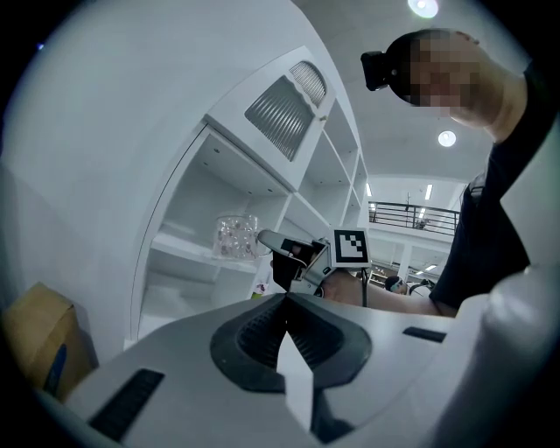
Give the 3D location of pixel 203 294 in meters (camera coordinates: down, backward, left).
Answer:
(0.281, -0.454, 0.319)

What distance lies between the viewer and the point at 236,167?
1.081 feet

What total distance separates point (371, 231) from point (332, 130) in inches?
165.01

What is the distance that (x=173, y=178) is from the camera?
190 mm

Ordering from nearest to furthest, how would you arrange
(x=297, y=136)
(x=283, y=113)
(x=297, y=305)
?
(x=297, y=305) → (x=283, y=113) → (x=297, y=136)

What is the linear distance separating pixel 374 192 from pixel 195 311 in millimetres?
6319

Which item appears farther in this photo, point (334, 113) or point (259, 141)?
point (334, 113)

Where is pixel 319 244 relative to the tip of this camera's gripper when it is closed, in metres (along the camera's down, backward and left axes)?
(-0.024, -0.087, -0.050)

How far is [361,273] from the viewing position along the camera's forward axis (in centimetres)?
18.5

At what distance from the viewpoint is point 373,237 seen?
12.473ft

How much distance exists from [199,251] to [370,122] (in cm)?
551.7

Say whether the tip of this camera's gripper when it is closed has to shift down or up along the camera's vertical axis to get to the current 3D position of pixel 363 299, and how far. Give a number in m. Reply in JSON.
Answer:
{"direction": "down", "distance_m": 0.061}

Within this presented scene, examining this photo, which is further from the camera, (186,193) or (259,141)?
(186,193)

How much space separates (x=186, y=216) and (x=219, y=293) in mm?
304

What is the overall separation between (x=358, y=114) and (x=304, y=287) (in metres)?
5.34

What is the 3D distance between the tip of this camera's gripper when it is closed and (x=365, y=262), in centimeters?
13.2

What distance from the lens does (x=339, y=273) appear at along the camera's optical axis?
0.19m

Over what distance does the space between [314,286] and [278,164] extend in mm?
291

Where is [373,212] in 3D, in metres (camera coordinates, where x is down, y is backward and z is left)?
(-0.506, -4.434, -3.476)

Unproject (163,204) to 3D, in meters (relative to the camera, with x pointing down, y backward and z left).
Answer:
(-0.037, -0.185, 0.209)

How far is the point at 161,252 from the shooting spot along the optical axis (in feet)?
1.14

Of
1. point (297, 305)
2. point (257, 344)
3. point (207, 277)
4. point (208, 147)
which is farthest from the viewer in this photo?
point (207, 277)

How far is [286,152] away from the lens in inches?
13.30

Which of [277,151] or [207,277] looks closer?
[277,151]

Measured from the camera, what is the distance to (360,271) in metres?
0.19

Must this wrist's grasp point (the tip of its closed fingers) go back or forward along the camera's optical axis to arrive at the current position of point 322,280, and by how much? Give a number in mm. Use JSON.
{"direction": "forward", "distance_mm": 67}

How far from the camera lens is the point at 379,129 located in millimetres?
3241
